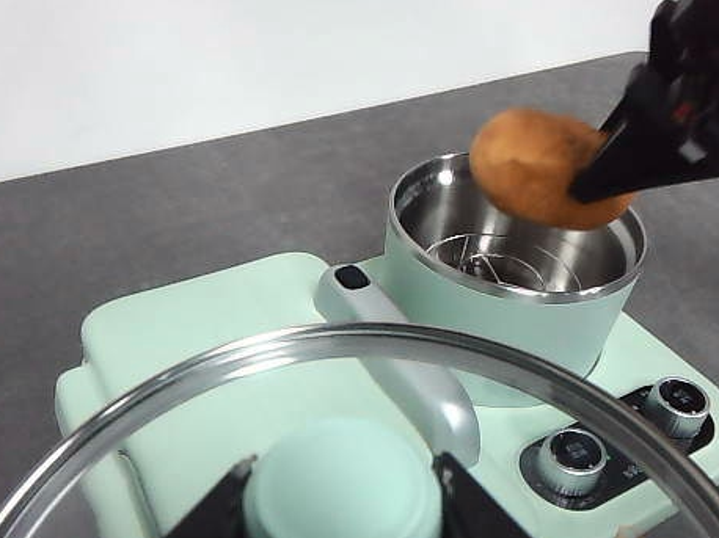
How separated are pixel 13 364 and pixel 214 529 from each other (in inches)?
18.57

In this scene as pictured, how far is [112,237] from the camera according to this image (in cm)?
63.0

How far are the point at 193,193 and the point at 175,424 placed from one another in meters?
0.371

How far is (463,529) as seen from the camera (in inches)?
3.60

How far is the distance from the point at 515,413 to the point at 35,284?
1.285ft

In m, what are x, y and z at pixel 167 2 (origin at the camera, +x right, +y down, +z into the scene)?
(-0.179, -0.247, 0.677)

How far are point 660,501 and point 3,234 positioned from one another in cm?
55.2

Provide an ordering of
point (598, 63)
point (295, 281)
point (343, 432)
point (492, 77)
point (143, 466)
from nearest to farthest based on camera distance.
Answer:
point (343, 432) < point (143, 466) < point (295, 281) < point (492, 77) < point (598, 63)

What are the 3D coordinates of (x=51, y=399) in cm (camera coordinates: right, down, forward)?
(-21.1, 8.9, 48.1)

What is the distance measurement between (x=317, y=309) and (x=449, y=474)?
337mm

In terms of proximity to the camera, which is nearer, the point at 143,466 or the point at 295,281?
the point at 143,466

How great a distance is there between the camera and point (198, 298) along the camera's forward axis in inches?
17.47

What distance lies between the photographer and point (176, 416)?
0.367 meters

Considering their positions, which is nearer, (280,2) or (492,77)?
(280,2)

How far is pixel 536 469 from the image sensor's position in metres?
0.379

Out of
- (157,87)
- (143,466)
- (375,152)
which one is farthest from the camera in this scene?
(375,152)

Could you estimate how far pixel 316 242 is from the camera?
64.6 centimetres

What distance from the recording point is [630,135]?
0.373 meters

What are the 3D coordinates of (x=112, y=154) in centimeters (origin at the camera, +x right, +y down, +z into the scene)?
(-25.2, -11.7, 73.3)

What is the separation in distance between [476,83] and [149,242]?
50.7 centimetres

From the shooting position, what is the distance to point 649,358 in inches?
18.62

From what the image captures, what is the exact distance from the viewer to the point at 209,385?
0.562 feet
